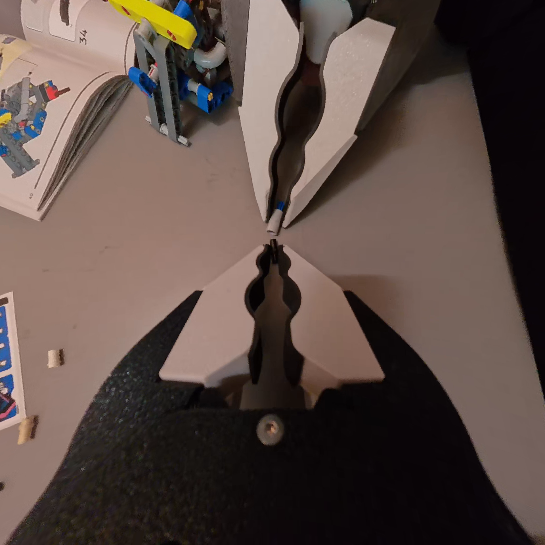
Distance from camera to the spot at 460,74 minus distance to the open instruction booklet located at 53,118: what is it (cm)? In this image, the spot at 460,74 is behind the open instruction booklet located at 53,118 by roughly 2.5 cm.
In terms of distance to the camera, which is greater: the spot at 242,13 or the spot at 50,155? Comparing the spot at 242,13 with the spot at 50,155, the object at greater depth is the spot at 50,155.
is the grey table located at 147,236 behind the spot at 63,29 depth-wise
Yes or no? no
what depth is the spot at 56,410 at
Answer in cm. The spot at 56,410 is at a depth of 13.2 cm.
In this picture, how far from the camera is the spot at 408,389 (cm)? Judging by eye, the spot at 408,389 is 6.2 cm from the camera.
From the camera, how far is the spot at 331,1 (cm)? From the viewpoint of this photo, the spot at 331,1 is 10.8 cm away.
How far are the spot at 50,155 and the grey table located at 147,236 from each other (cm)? The vector from the spot at 50,155 to the grey table located at 147,236 has a length of 8.9 cm.
